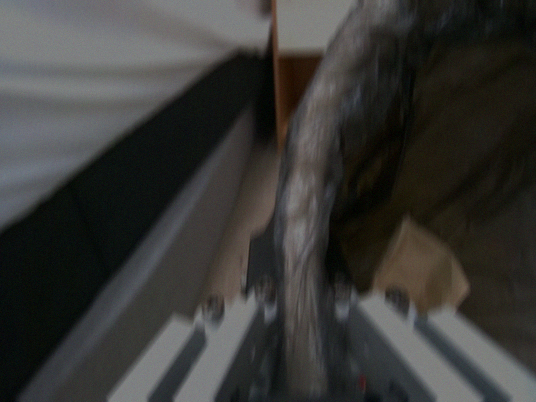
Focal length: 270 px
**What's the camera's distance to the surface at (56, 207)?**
11.4 inches

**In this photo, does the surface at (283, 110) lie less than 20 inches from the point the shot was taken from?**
no

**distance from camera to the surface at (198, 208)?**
21.2 inches

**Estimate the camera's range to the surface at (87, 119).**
12.1 inches

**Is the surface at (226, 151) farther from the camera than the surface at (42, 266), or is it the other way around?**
the surface at (226, 151)

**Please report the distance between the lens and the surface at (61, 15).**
10.8 inches

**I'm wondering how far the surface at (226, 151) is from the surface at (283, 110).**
14.6 inches

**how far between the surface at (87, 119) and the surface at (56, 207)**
3.1 inches

